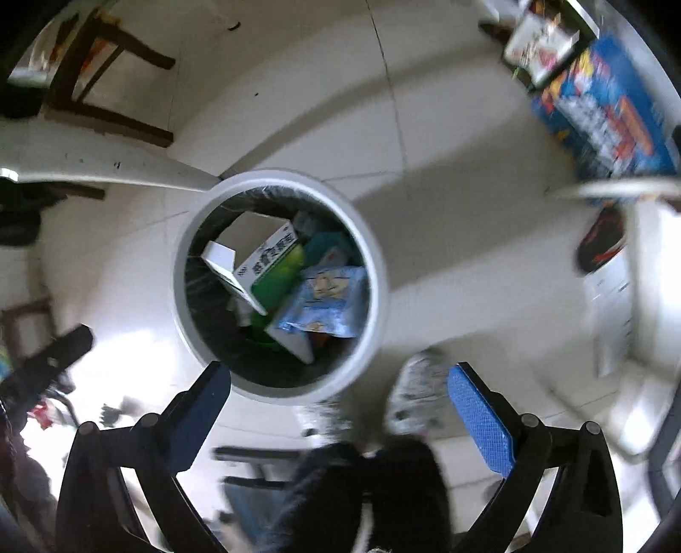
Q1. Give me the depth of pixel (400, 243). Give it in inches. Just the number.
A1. 18.5

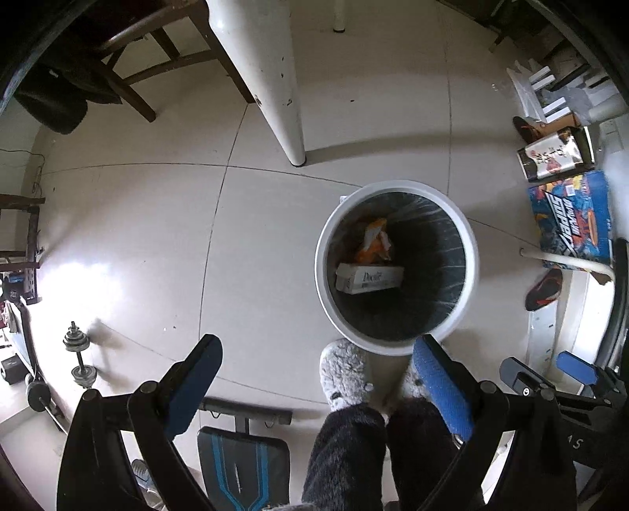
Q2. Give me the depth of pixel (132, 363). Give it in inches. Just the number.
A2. 24.4

